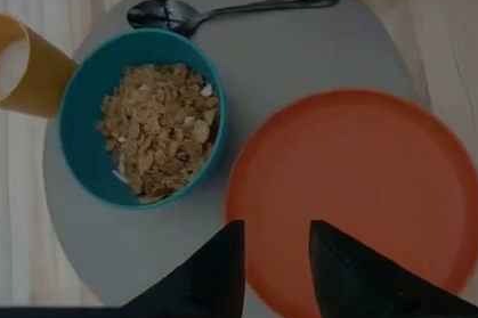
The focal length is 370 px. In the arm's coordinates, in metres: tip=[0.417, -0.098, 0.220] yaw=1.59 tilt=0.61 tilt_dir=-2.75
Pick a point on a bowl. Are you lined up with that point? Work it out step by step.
Bowl: at (142, 47)
Where the gripper would land if lowered vertically: (326, 250)
Error right in the picture: about -0.147 m
Error up in the picture: about 0.175 m
Picture right, in the arm's axes = (cos(yaw), sin(yaw)) = (cos(1.59), sin(1.59)) = (-0.019, 1.000)
Picture up, in the arm's axes = (-sin(yaw), cos(yaw)) = (-1.000, -0.019)
Move = error right * picture right + error up * picture up = -0.147 * (-0.019, 1.000) + 0.175 * (-1.000, -0.019) = (-0.172, -0.150) m
Target = tip + move = (0.417, -0.098) + (-0.172, -0.150) = (0.245, -0.248) m
Distance to move = sqrt((-0.172)^2 + (-0.150)^2) = 0.228 m
Lined up (within 0.02 m)? 0.228 >= 0.02, so no
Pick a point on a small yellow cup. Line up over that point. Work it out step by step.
Small yellow cup: at (33, 98)
Where the gripper would land if lowered vertically: (326, 250)
Error right in the picture: about -0.238 m
Error up in the picture: about 0.130 m
Picture right, in the arm's axes = (cos(yaw), sin(yaw)) = (cos(1.59), sin(1.59)) = (-0.019, 1.000)
Picture up, in the arm's axes = (-sin(yaw), cos(yaw)) = (-1.000, -0.019)
Move = error right * picture right + error up * picture up = -0.238 * (-0.019, 1.000) + 0.130 * (-1.000, -0.019) = (-0.125, -0.240) m
Target = tip + move = (0.417, -0.098) + (-0.125, -0.240) = (0.292, -0.338) m
Distance to move = sqrt((-0.125)^2 + (-0.240)^2) = 0.271 m
Lined up before moving (within 0.02 m)? 0.271 >= 0.02, so no
